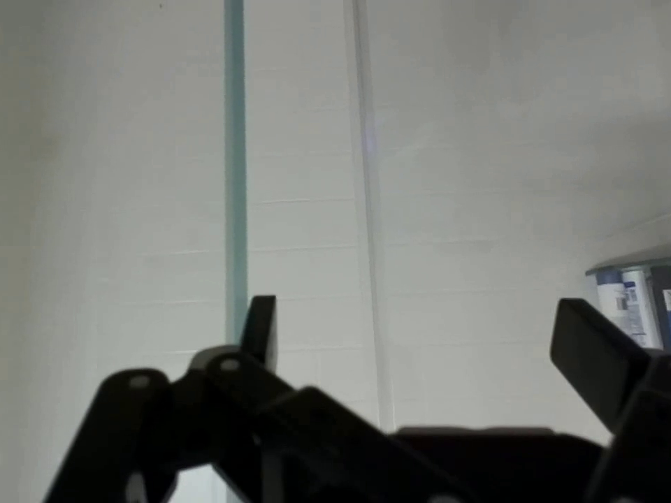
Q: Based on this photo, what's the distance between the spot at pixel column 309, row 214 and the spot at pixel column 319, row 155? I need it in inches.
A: Around 5.5 in, point to point.
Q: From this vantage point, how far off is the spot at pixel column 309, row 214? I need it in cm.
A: It's about 113.3 cm away.
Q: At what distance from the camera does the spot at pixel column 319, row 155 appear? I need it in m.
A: About 1.161 m.
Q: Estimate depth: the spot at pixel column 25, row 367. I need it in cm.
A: Roughly 106.7 cm from the viewpoint.
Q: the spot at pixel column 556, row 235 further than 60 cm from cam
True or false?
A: true
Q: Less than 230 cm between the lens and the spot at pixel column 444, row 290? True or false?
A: true
